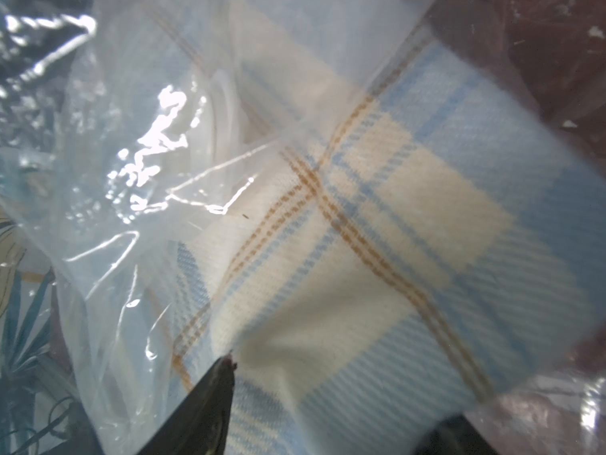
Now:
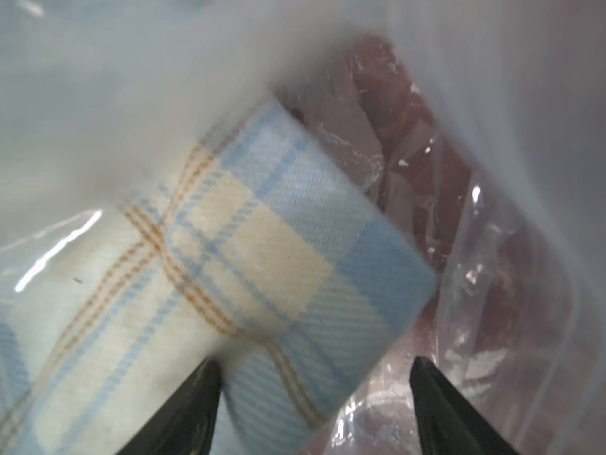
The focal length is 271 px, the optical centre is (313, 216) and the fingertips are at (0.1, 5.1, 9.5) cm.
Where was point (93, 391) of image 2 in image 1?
[255, 311]
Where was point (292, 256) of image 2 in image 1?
[459, 201]
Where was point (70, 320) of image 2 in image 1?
[238, 249]
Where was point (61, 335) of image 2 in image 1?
[231, 261]
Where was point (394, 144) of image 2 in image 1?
[557, 102]
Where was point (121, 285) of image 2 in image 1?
[282, 221]
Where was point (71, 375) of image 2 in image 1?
[237, 293]
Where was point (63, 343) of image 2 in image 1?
[232, 267]
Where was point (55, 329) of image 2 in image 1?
[227, 257]
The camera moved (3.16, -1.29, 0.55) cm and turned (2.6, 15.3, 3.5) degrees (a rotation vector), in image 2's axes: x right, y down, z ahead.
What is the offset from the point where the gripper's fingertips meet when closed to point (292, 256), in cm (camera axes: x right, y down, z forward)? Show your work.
Same point in image 1: (459, 201)
Lens distortion: small
Without the rotation = (459, 201) rotated by (-2.6, -15.3, -3.5) degrees = (375, 208)
Disparity in x = 375 − 292 = 83 px
Pixels from centre = 375 − 313 = 62 px
Depth = (focal length × move right − pixels from centre × move ahead) / disparity = (271 × 3.16 − 62 × 0.55) / 83 = (856.36 − 34.1) / 83 = 822.26 / 83 = 9.9 cm
Right of the camera ≈ -0.8 cm
Down from the camera ≈ 1.3 cm
From the fingertips = (right, down, depth) − fingertips = (-0.8, 1.3, 9.9) − (0.1, 5.1, 9.5) = (-0.9, -3.8, 0.4) cm
Between the fingers? no
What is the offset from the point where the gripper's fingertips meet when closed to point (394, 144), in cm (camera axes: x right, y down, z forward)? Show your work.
Same point in image 1: (557, 102)
Lens distortion: small
Without the rotation = (557, 102) rotated by (-2.6, -15.3, -3.5) degrees = (441, 124)
Disparity in x = 441 − 394 = 47 px
Pixels from centre = 441 − 313 = 128 px
Depth = (focal length × move right − pixels from centre × move ahead) / disparity = (271 × 3.16 − 128 × 0.55) / 47 = (856.36 − 70.4) / 47 = 785.96 / 47 = 16.7 cm
Right of the camera ≈ 5.0 cm
Down from the camera ≈ -4.2 cm
From the fingertips = (right, down, depth) − fingertips = (5.0, -4.2, 16.7) − (0.1, 5.1, 9.5) = (4.9, -9.3, 7.2) cm
Between the fingers? no
